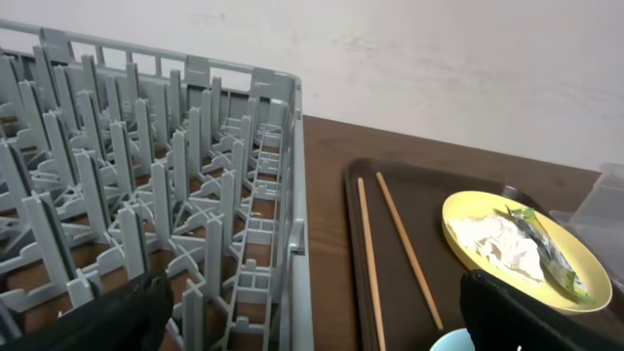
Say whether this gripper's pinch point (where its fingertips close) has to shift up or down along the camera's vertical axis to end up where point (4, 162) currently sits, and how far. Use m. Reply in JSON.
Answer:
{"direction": "up", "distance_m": 0.044}

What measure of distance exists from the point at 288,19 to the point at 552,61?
460mm

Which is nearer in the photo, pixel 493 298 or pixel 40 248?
pixel 493 298

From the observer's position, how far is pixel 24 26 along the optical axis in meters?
0.417

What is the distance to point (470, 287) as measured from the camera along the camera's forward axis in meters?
0.088

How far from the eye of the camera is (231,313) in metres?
0.232

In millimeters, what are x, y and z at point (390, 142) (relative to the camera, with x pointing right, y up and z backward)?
(137, 60, -568)

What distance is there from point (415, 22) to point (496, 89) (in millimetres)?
197

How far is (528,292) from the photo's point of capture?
0.323 meters

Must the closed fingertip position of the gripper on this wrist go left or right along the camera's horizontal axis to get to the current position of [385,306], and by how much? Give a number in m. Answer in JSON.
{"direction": "right", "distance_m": 0.064}

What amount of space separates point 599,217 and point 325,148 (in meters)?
0.379

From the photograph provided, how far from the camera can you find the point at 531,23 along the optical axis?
0.513m

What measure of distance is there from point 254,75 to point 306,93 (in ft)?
0.461

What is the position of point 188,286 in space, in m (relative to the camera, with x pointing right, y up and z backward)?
(-0.099, -0.086, -0.248)

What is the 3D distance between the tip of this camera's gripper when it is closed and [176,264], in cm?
19.8

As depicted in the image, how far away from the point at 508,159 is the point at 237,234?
1.834ft

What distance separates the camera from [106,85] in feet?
1.418

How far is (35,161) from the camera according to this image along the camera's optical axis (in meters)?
0.324

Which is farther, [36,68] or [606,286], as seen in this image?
[36,68]

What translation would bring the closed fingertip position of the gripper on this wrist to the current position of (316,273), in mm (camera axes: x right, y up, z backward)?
(3, -57, -202)

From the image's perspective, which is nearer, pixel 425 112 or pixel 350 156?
pixel 350 156

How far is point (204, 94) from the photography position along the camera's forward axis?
0.369 meters

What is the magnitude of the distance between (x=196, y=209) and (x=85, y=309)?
0.837 ft

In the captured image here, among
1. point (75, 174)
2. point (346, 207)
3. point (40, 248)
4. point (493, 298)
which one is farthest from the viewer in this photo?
point (346, 207)

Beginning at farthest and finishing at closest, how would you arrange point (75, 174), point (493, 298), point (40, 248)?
1. point (75, 174)
2. point (40, 248)
3. point (493, 298)

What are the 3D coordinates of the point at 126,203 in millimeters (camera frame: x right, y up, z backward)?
(-181, -26, -303)

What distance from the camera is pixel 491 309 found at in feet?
0.252
